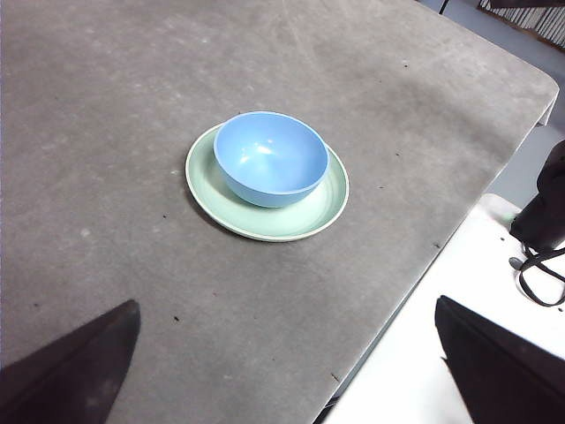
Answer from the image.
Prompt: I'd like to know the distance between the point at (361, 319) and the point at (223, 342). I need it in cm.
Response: 14.4

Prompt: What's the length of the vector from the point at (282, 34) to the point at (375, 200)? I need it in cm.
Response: 40.7

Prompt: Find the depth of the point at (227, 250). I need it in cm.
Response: 43.6

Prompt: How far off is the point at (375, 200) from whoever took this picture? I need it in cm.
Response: 53.3

